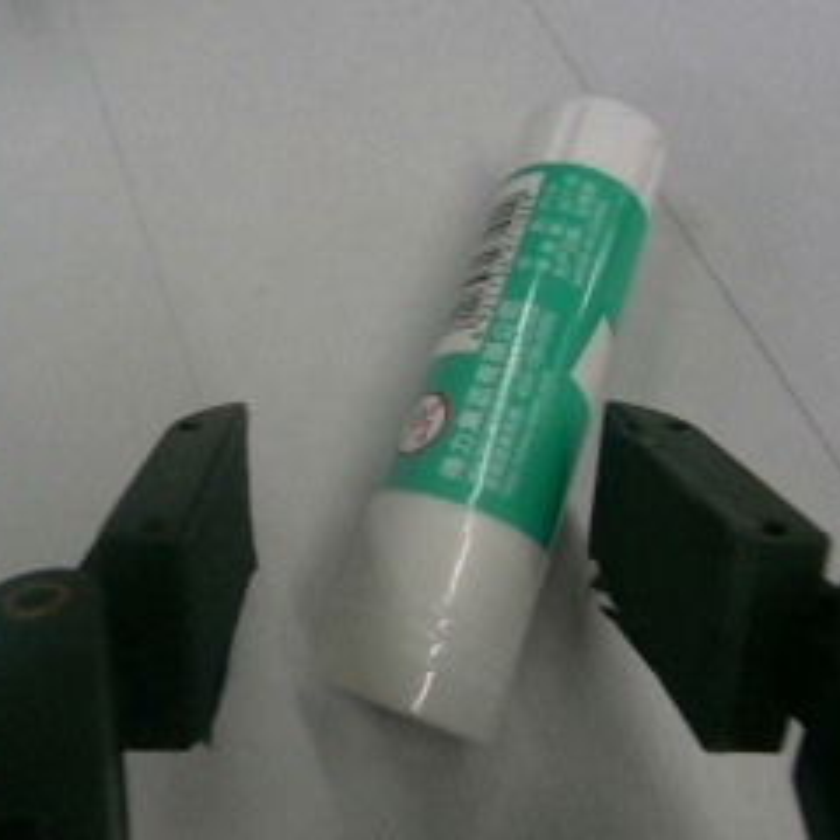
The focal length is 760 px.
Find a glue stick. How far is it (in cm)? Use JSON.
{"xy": [446, 565], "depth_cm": 9.3}
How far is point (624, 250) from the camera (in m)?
0.11
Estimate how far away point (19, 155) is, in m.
0.15
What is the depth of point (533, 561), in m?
0.10
